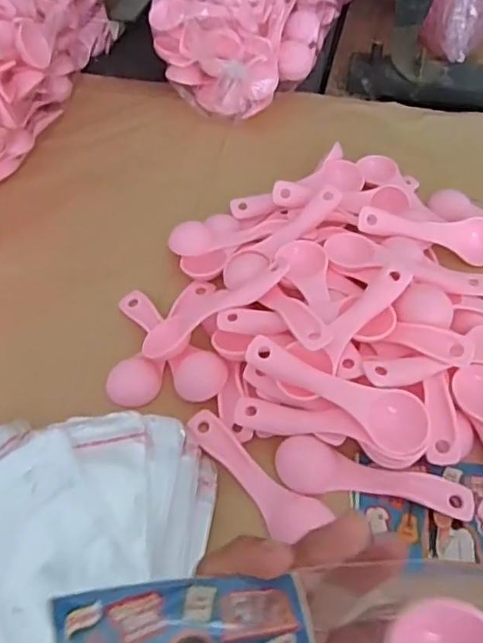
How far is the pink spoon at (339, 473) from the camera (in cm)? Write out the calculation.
Edges: (275, 455), (472, 519)
Physical size across the view: about 12.1 cm
Apparent size = sqrt((472 - 275)^2 + (519 - 455)^2) = 207 px
Focal length: about 580 px
Distance = focal length * physical size / apparent size = 580 * 12.1 / 207 = 33.9 cm
